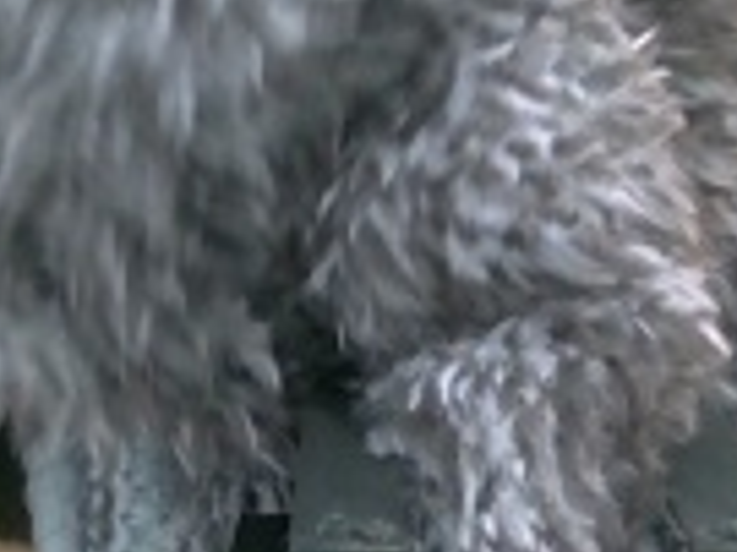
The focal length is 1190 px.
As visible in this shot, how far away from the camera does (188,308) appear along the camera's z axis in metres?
0.095

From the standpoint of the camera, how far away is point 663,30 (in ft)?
0.324

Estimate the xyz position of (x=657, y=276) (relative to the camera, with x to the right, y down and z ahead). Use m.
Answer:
(0.021, 0.000, 0.086)

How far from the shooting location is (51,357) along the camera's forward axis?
0.318 feet

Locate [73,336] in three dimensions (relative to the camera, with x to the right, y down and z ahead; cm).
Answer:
(-2.4, 0.5, 9.6)

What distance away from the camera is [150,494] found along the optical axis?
0.101m

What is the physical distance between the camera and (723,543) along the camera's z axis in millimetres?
75

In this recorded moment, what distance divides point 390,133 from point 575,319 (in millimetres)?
20

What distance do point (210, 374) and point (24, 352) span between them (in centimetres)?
1.5

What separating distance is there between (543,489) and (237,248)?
3.1 cm

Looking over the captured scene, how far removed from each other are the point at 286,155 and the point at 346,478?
1.01 inches

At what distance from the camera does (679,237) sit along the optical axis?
0.088 metres

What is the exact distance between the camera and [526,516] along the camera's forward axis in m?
0.079

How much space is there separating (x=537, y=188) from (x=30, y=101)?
39 millimetres

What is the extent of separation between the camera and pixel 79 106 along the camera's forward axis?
3.65 inches

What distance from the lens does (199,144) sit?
0.304 ft

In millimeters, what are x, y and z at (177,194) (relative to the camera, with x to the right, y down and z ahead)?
(-15, -6, 93)

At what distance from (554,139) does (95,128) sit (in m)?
0.035
